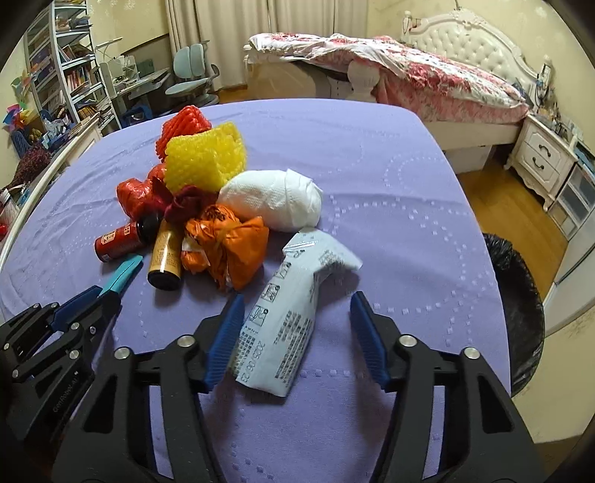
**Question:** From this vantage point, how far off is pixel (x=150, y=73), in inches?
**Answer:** 66.2 inches

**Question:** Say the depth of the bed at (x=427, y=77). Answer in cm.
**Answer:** 53.6 centimetres

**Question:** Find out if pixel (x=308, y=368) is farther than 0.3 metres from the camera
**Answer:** no

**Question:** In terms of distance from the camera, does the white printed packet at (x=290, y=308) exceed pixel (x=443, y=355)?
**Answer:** yes

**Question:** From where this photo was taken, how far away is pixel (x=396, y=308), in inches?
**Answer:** 4.8 inches

